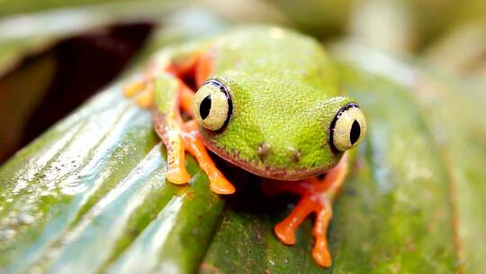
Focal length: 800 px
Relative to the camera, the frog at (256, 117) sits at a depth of 3 in.
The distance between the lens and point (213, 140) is 3 in.
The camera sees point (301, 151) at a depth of 3 in.
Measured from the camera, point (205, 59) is 4 in away.
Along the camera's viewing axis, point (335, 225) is 4 in out.
